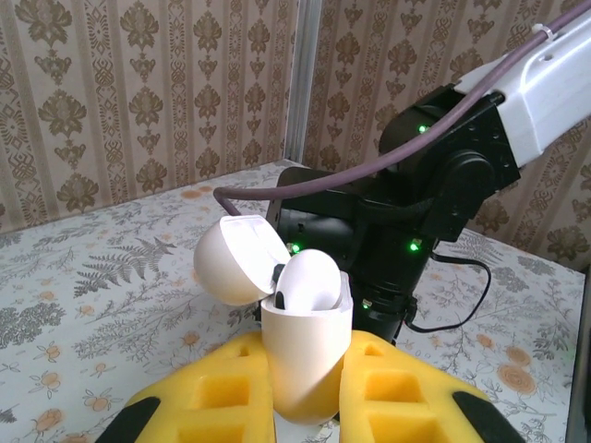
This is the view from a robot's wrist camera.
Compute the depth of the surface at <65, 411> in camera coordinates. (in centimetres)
It's about 31.3 centimetres away.

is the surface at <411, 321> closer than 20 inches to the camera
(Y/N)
Y

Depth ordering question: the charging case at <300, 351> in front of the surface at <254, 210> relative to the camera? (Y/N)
Y

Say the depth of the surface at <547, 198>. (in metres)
I'd estimate 0.682 metres.

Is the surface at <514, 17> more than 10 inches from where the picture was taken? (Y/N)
Y

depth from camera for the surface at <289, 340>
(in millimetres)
Close to 74 millimetres.

